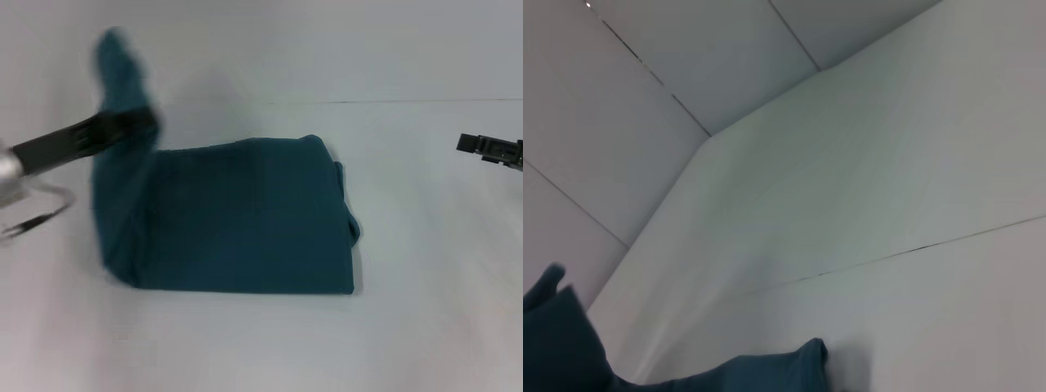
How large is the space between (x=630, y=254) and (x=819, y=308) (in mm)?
647

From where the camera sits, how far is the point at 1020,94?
1.667 ft

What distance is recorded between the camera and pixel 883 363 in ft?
1.228

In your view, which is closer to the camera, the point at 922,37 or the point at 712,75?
the point at 922,37

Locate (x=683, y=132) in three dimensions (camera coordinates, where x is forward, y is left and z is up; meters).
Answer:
(1.243, 0.265, 0.163)

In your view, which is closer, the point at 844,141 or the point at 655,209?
the point at 844,141

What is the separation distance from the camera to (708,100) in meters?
1.208

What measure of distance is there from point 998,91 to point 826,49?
1.670 ft

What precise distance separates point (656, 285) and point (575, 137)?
417mm

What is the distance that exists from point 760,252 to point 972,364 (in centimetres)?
35.2

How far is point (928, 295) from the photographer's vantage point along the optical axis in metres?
0.393

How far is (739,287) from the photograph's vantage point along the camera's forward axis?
61.1 cm

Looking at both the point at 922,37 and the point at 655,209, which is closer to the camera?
the point at 922,37

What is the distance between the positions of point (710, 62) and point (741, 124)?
153 mm

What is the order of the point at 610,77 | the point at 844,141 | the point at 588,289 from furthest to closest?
the point at 610,77, the point at 588,289, the point at 844,141

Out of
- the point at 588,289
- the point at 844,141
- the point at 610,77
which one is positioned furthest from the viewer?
the point at 610,77

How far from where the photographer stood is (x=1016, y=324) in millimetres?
325

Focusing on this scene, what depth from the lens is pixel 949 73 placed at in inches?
25.49

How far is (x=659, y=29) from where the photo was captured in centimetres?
109.8

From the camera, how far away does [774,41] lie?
1017mm

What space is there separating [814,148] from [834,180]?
0.446 ft

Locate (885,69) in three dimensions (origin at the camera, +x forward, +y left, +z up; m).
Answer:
(0.805, -0.156, 0.208)

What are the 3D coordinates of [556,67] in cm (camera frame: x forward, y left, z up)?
(102.9, 47.8, 26.7)
